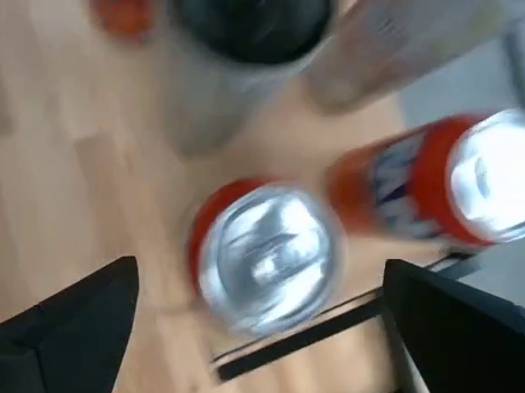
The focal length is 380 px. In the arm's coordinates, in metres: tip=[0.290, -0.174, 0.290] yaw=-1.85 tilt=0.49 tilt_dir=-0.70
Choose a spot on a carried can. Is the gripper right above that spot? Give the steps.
Carried can: at (457, 183)
Spot straight below the gripper: (184, 247)
Gap right in the picture ≈ 0.092 m
Gap up in the picture ≈ 0.034 m
Picture right, in the arm's axes = (cos(yaw), sin(yaw)) = (cos(-1.85), sin(-1.85)) = (-0.276, -0.961)
Picture up, in the arm's axes = (-sin(yaw), cos(yaw)) = (0.961, -0.276)
Move = gap right * picture right + gap up * picture up = 0.092 * (-0.276, -0.961) + 0.034 * (0.961, -0.276) = (0.007, -0.098) m
Target = tip + move = (0.290, -0.174) + (0.007, -0.098) = (0.297, -0.272) m
Distance to move = sqrt(0.007^2 + (-0.098)^2) = 0.098 m
Lined up (within 0.02 m)? 0.098 >= 0.02, so no
